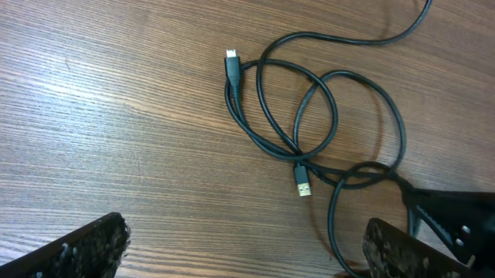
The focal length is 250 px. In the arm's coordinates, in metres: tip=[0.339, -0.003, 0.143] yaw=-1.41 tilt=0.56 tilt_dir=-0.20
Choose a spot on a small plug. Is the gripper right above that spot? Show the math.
Small plug: at (302, 176)
Spot straight below the gripper: (213, 183)
Error right in the picture ≈ 0.090 m
Error up in the picture ≈ 0.007 m
Picture right, in the arm's axes = (cos(yaw), sin(yaw)) = (cos(-1.41), sin(-1.41)) = (0.160, -0.987)
Picture up, in the arm's axes = (-sin(yaw), cos(yaw)) = (0.987, 0.160)
Move = error right × picture right + error up × picture up = 0.090 × (0.160, -0.987) + 0.007 × (0.987, 0.160) = (0.021, -0.088) m
New position = tip + move = (0.339, -0.003) + (0.021, -0.088) = (0.360, -0.091) m
Length of the move = √(0.021² + (-0.088)²) = 0.090 m
Lined up (within 0.02 m)? 0.090 ≥ 0.02, so no
